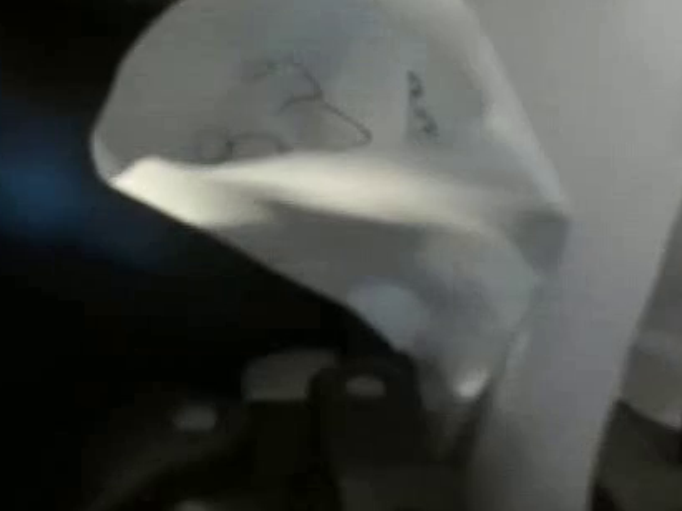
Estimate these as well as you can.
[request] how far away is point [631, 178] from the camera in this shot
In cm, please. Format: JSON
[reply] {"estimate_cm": 12.8}
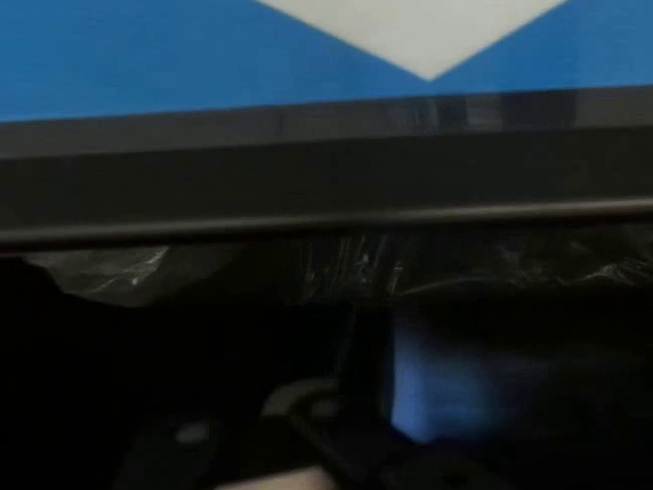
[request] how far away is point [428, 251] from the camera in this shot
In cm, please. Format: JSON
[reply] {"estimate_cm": 53.1}
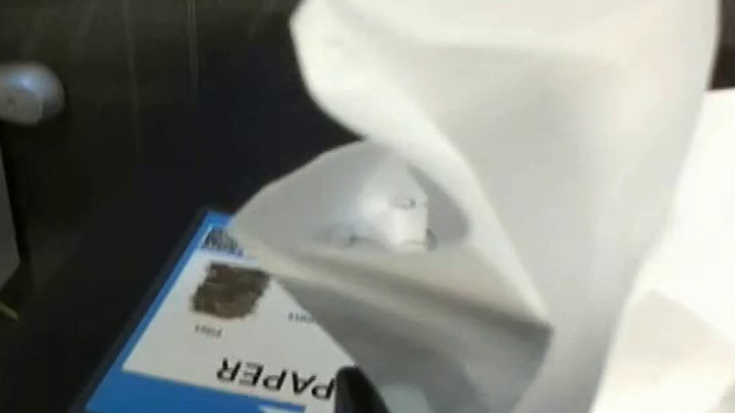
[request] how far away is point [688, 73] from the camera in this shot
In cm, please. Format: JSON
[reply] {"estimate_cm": 13.0}
